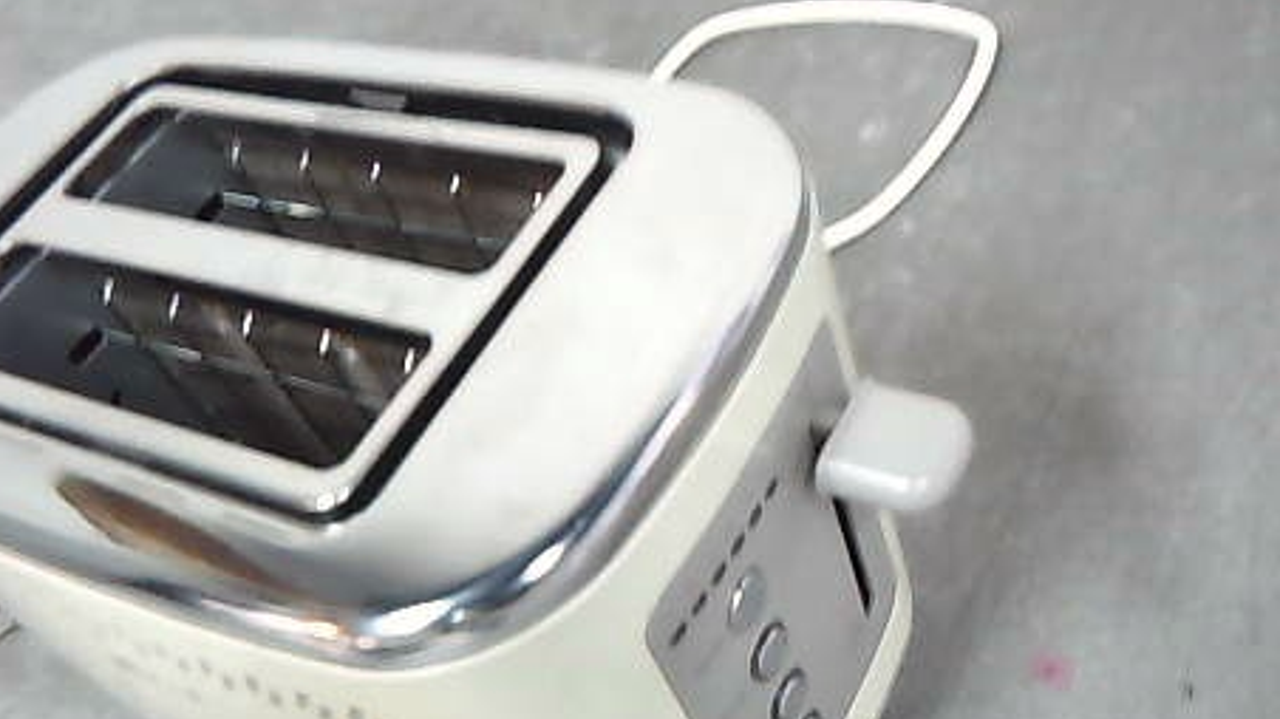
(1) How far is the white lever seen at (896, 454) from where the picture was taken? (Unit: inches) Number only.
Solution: 10.3
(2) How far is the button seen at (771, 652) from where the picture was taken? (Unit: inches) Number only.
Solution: 10.9
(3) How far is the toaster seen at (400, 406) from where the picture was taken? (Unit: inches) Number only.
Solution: 9.4
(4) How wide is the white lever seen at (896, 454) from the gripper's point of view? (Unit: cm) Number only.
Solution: 2.8
